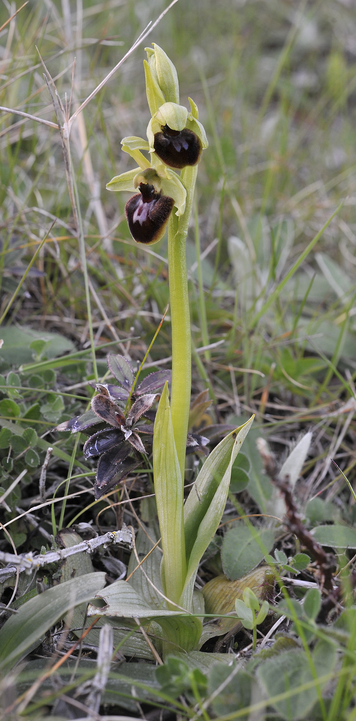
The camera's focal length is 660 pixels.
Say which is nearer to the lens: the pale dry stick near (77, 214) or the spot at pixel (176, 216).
spot at pixel (176, 216)
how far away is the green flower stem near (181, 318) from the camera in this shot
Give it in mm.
168
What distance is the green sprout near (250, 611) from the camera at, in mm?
158
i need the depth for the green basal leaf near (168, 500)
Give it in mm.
167
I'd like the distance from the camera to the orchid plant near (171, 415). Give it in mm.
170
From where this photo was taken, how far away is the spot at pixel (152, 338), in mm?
262
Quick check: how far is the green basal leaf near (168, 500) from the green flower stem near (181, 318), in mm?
46
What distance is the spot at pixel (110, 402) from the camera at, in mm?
182
